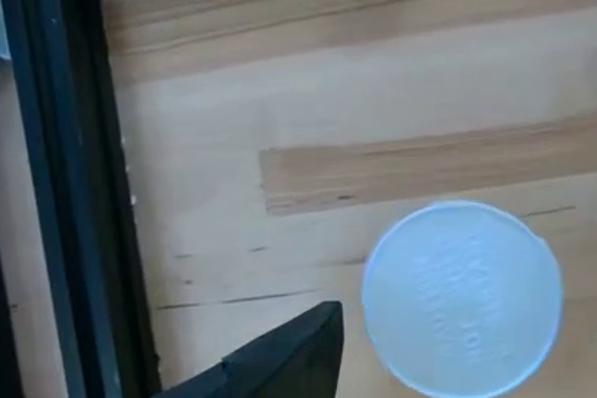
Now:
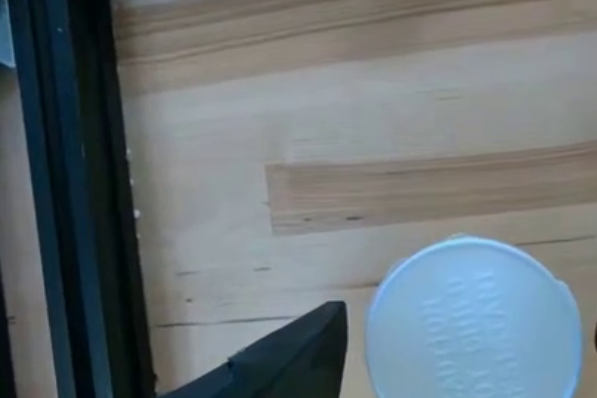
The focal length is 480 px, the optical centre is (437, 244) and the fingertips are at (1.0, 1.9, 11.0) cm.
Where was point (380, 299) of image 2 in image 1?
[373, 262]
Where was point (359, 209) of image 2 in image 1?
[351, 188]
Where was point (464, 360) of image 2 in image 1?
[453, 314]
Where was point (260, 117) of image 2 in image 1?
[251, 103]
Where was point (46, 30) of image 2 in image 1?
[39, 22]
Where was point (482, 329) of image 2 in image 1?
[468, 284]
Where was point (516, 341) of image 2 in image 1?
[500, 294]
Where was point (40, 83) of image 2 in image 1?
[35, 75]
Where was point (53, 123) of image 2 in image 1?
[50, 113]
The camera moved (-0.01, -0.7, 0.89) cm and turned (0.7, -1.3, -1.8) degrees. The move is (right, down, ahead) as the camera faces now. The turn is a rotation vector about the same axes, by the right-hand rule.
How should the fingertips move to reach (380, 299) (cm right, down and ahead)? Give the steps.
In image 1: (373, 262)
Lens distortion: small
Corrected for the turn = (373, 262) rotated by (-0.7, 1.3, 1.8) degrees = (383, 266)
Disparity in y = 266 − 299 = -33 px
Pixels from centre = 266 − 244 = 22 px
Depth = (focal length × move down − pixels from centre × move ahead) ÷ disparity = (480 × (-0.7) − 22 × 0.89) ÷ (-33) = (-336 − 19.58) ÷ (-33) = -355.58 ÷ (-33) = 10.8 cm
Right of the camera = (x − centre x) × depth ÷ focal length = (380 − 437) × 10.8 ÷ 480 = -1.3 cm
Down from the camera = (y − centre y) × depth ÷ focal length = (299 − 244) × 10.8 ÷ 480 = 1.2 cm
Offset = (right, down, depth) − fingertips = (-1.3, 1.2, 10.8) − (1.0, 1.9, 11.0) = (-2.3, -0.7, -0.2) cm
If I closed now, would that point be between the fingertips? maybe
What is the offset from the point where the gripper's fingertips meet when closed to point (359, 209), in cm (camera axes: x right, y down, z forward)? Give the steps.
In image 1: (351, 188)
Lens distortion: small
Corrected for the turn = (351, 188) rotated by (-0.7, 1.3, 1.8) degrees = (364, 192)
Disparity in y = 192 − 209 = -17 px
Pixels from centre = 192 − 244 = -52 px
Depth = (focal length × move down − pixels from centre × move ahead) ÷ disparity = (480 × (-0.7) − (-52) × 0.89) ÷ (-17) = (-336 − (-46.28)) ÷ (-17) = -289.72 ÷ (-17) = 17.0 cm
Right of the camera = (x − centre x) × depth ÷ focal length = (359 − 437) × 17.0 ÷ 480 = -2.8 cm
Down from the camera = (y − centre y) × depth ÷ focal length = (209 − 244) × 17.0 ÷ 480 = -1.2 cm
Offset = (right, down, depth) − fingertips = (-2.8, -1.2, 17.0) − (1.0, 1.9, 11.0) = (-3.8, -3.1, 6.0) cm
If I closed now, would that point be between the fingertips? no
